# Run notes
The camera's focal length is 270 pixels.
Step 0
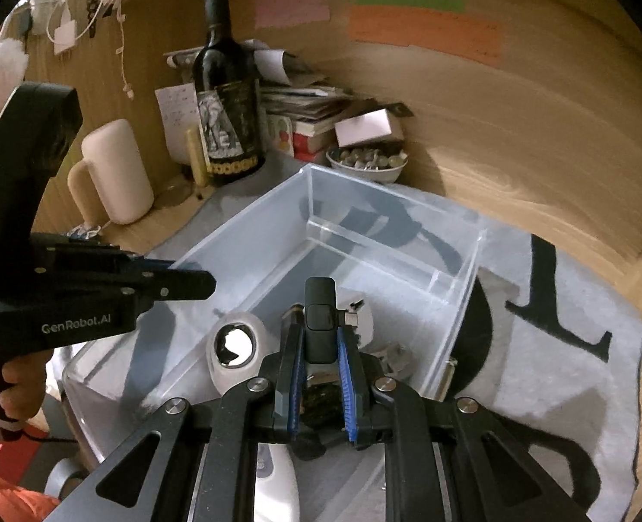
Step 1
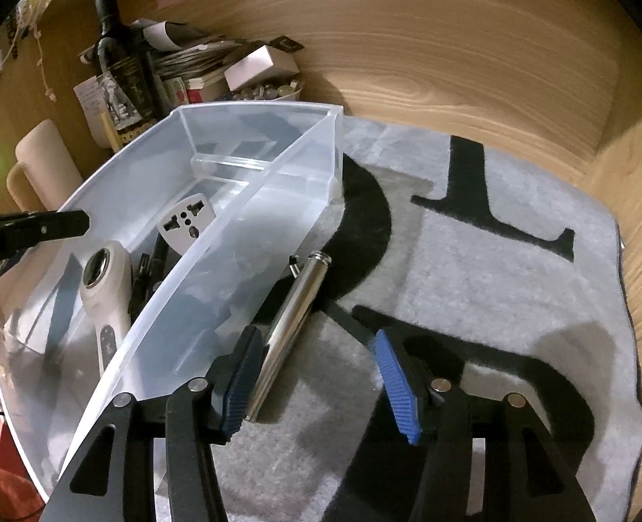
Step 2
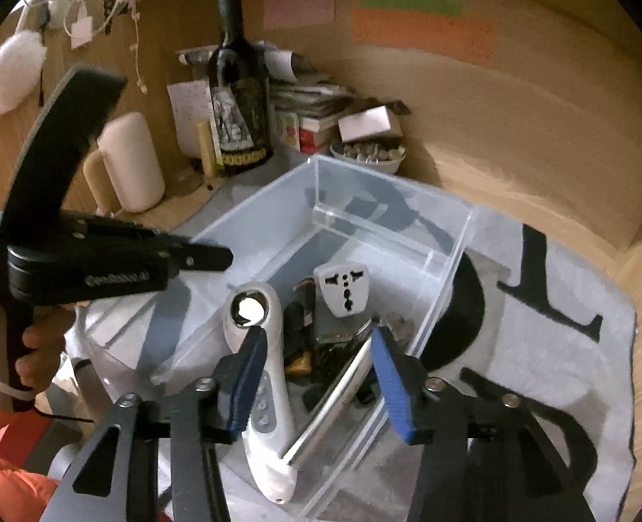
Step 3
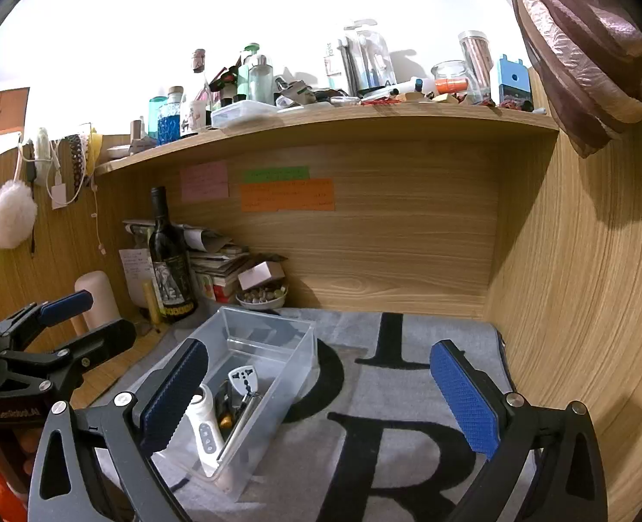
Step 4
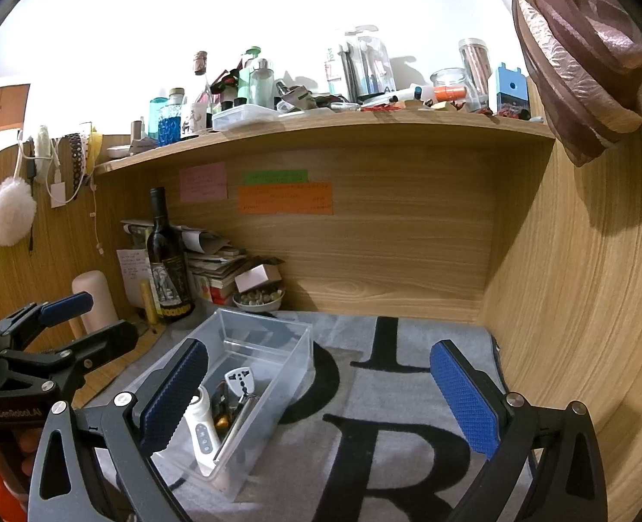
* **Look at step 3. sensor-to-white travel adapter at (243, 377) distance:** 0.307 m
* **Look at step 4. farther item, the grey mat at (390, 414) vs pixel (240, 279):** pixel (240, 279)
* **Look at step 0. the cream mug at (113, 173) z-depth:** 0.266 m
